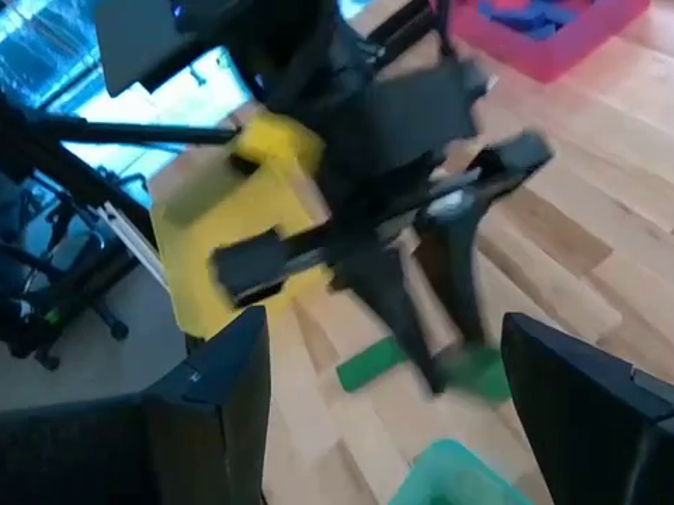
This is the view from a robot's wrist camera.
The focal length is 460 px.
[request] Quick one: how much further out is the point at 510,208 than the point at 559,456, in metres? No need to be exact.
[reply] 0.40 m.
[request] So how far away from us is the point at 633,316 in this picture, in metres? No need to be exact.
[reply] 0.37 m.
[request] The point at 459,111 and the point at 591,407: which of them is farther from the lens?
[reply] The point at 459,111.
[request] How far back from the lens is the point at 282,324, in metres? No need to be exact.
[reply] 0.54 m.
